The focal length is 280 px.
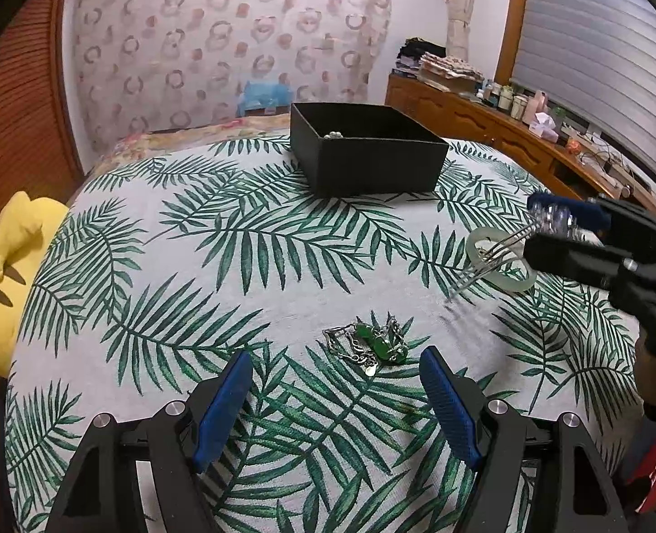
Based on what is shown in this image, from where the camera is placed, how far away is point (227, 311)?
153 millimetres

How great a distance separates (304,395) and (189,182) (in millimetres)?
236

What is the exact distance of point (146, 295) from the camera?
15.4 centimetres

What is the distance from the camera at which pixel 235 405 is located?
92 millimetres

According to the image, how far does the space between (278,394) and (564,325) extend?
0.221 m

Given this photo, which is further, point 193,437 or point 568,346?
point 568,346

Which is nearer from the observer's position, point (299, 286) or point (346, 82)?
point (299, 286)

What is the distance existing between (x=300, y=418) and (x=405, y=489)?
6.1 cm

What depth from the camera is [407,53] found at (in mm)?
1638

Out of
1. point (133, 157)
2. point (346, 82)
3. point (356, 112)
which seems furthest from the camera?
point (346, 82)

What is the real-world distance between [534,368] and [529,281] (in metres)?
0.083

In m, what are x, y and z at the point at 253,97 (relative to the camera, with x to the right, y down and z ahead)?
(-0.536, -1.214, 1.677)

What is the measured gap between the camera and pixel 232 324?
0.485ft

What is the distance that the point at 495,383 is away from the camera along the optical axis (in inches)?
5.18

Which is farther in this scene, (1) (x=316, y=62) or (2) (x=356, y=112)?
(1) (x=316, y=62)

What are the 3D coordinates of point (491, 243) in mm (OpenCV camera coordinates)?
(148, -23, 222)

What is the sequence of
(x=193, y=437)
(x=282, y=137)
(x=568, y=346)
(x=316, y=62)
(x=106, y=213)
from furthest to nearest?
(x=316, y=62)
(x=282, y=137)
(x=106, y=213)
(x=568, y=346)
(x=193, y=437)

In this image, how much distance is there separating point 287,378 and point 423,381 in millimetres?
66

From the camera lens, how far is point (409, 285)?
0.589 ft

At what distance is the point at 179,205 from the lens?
0.222m

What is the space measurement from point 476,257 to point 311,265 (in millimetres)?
133

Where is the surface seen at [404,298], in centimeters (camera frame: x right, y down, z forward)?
(4.9, 2.0, 17.2)

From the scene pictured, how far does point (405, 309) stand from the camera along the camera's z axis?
165mm
